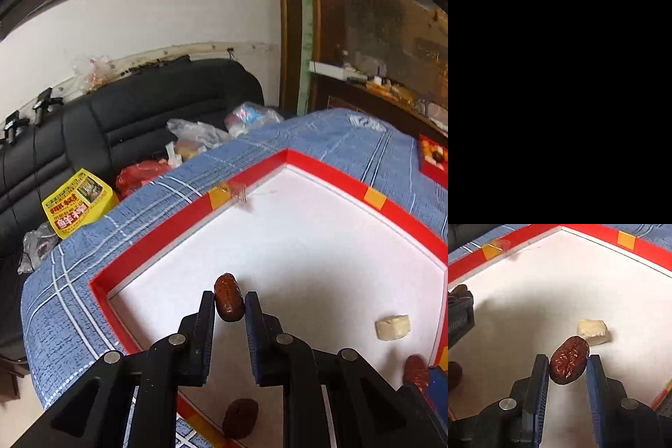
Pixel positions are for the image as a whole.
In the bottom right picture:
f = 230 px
Input: Does the wrinkled red date at pixel <569, 366> stretch wider than 3 centimeters? True or false?
Output: false
Input: ok so the wrinkled red date at pixel <569, 366> and the white fruit chunk at pixel <594, 332>, which one is further away from the camera in this shot
Tell me briefly.
Output: That would be the white fruit chunk.
